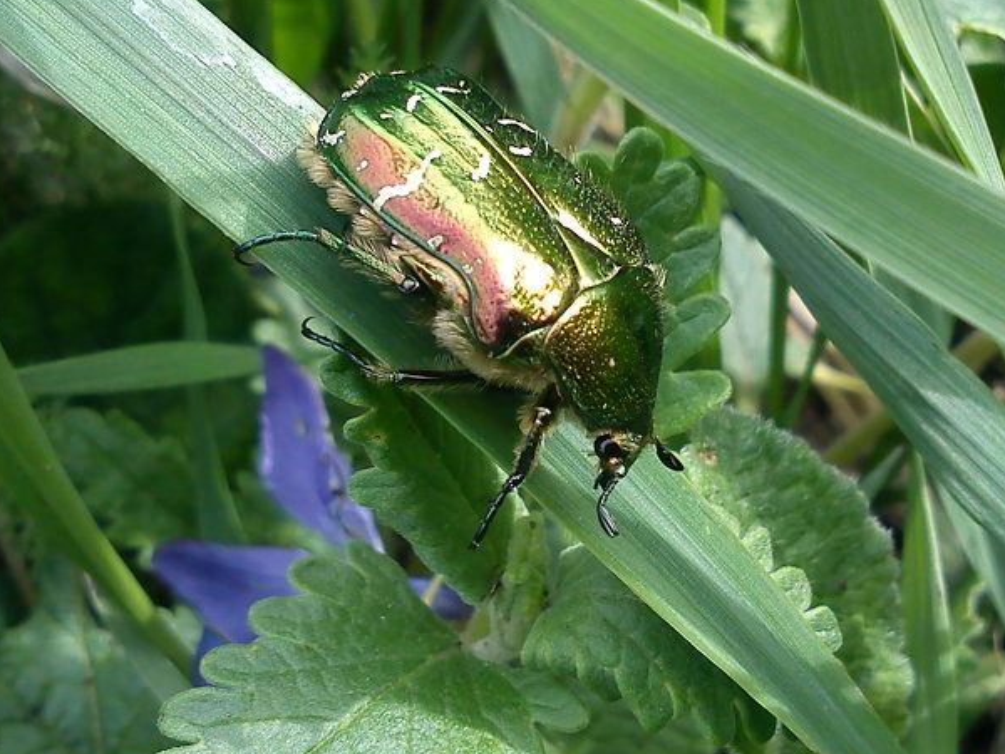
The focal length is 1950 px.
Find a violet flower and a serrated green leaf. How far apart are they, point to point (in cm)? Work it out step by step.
Violet flower: at (297, 493), depth: about 9.6 cm
Serrated green leaf: at (828, 563), depth: about 8.4 cm
Offset across the image: about 2.5 cm
Depth offset = 9.6 - 8.4 = 1.2 cm
Straight-line distance = sqrt(offset across the image^2 + depth offset^2) = sqrt(2.5^2 + 1.2^2) = 2.8 cm
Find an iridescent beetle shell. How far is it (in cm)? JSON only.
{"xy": [501, 257], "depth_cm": 8.1}
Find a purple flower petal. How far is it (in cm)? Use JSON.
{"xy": [307, 456], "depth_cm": 9.6}
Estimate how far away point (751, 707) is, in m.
0.076
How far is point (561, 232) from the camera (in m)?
0.081
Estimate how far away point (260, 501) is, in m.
0.099
